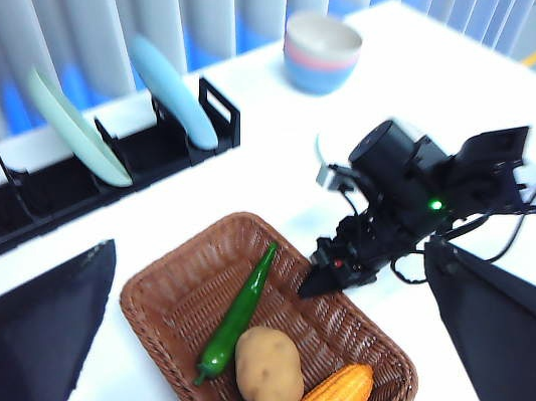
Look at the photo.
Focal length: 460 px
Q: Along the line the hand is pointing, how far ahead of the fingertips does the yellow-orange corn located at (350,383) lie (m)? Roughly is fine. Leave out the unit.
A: 0.25
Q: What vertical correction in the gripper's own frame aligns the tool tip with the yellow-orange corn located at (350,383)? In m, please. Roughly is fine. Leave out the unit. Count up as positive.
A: -0.31
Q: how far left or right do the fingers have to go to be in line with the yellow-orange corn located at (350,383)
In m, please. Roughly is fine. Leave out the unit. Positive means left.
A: -0.08
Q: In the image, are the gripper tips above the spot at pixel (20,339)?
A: yes
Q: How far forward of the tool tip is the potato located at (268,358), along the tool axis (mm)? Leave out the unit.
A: 243
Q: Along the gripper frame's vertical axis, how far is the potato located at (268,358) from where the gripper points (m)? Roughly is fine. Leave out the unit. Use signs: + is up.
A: -0.27
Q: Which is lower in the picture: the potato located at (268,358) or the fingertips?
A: the potato located at (268,358)
